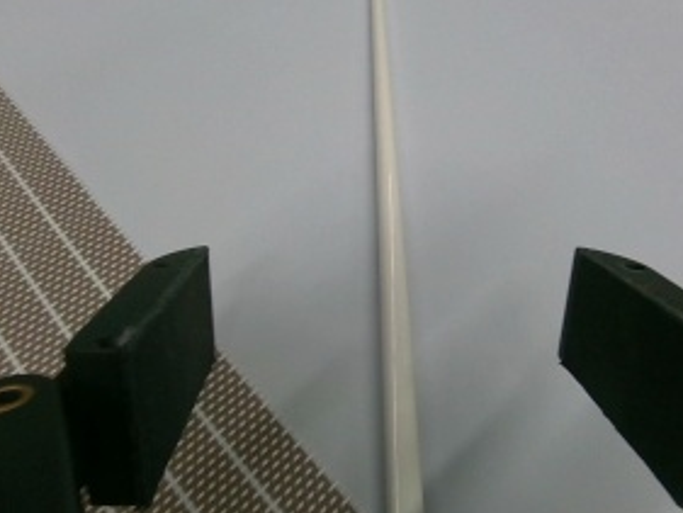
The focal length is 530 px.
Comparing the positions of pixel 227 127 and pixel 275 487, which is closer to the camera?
pixel 275 487

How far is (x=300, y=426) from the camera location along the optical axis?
0.12m

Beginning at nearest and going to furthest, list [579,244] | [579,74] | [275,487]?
[275,487] < [579,244] < [579,74]

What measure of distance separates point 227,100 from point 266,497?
122mm

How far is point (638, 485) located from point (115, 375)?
0.11m

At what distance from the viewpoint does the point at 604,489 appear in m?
0.12

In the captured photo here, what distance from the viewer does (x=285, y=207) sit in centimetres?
15.3

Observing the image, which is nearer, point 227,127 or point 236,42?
point 227,127

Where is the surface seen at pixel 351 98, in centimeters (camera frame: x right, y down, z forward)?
(0.3, -5.3, 17.7)

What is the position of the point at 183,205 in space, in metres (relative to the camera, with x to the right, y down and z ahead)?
(-0.046, -0.015, 0.153)

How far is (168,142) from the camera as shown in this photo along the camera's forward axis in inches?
6.50

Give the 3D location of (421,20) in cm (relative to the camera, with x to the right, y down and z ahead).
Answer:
(3.1, -9.0, 20.0)

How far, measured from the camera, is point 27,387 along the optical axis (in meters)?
0.07

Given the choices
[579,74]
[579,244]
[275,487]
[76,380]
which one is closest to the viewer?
[76,380]

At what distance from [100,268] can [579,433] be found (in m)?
0.13

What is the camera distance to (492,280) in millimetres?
144

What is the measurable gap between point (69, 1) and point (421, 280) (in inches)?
6.86

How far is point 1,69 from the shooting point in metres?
0.18

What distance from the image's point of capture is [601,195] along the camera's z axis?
15.9 centimetres

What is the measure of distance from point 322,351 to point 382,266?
0.03 metres

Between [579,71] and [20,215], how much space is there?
0.19 meters

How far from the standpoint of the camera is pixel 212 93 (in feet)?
0.58

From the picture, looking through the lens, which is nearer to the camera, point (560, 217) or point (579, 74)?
point (560, 217)
